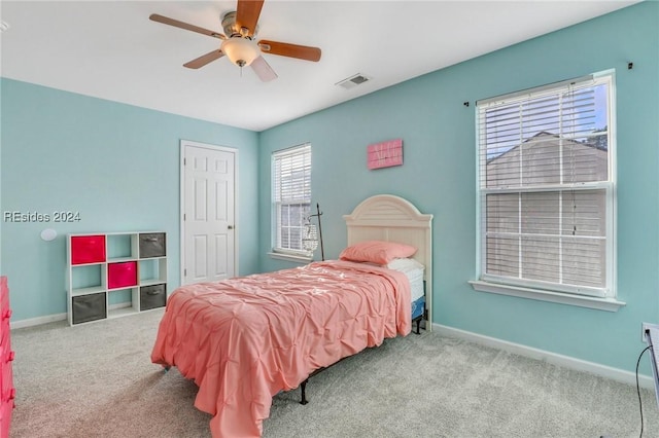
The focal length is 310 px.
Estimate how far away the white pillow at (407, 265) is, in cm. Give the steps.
Edge pixels: (386, 265), (424, 265)
Actual size: about 36.5 cm
Apparent size = 424 - 386 = 38 px
Depth = focal length * actual size / apparent size = 310 * 36.5 / 38 = 297.8 cm
